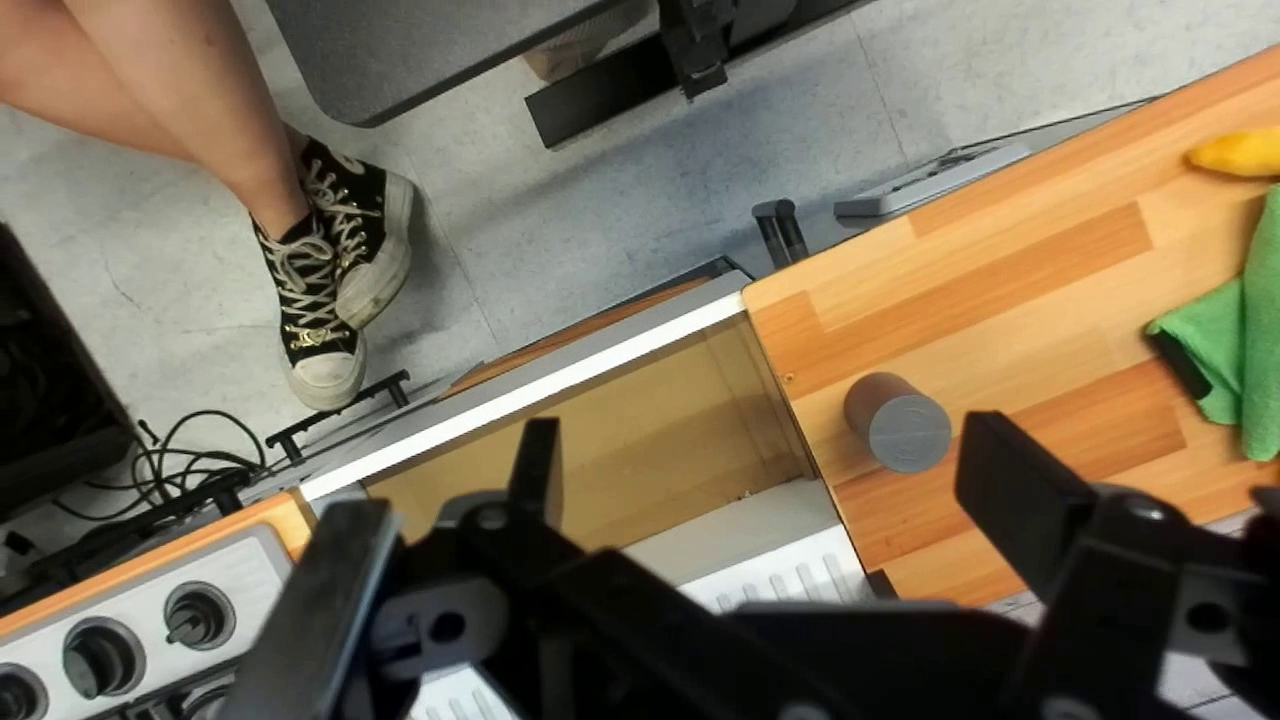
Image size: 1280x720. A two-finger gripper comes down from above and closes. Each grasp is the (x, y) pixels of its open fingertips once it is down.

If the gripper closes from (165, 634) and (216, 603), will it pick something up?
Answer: Yes

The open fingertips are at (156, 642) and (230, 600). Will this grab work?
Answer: Yes

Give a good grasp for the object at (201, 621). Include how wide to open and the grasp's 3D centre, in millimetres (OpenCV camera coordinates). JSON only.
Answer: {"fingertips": [[156, 583], [231, 660]], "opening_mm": 72, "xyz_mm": [-302, 178, 498]}

